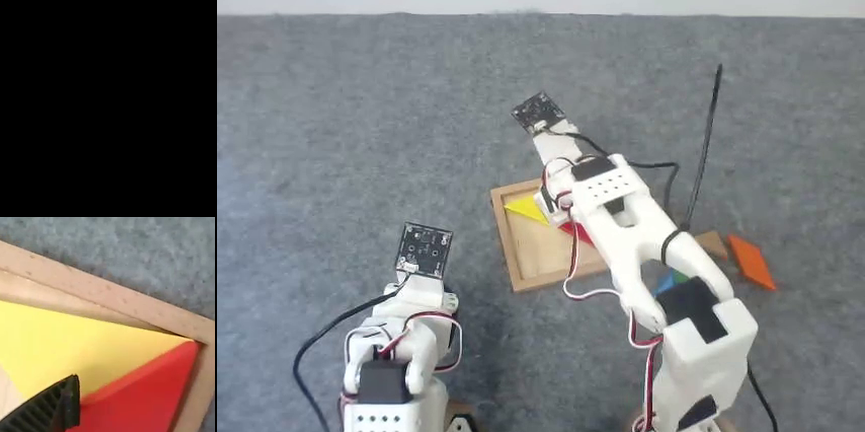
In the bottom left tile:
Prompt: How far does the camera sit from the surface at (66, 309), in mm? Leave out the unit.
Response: 133

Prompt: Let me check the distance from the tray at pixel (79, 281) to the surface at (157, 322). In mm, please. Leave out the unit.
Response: 35

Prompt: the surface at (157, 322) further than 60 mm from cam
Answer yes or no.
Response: Yes.

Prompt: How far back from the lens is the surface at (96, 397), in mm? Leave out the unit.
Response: 132

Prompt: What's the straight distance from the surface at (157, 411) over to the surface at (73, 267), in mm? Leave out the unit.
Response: 68

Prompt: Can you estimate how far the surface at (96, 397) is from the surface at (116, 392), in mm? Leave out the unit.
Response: 9

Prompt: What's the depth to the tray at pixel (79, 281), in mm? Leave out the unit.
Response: 128

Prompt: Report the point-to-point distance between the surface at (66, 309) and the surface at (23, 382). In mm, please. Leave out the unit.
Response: 35

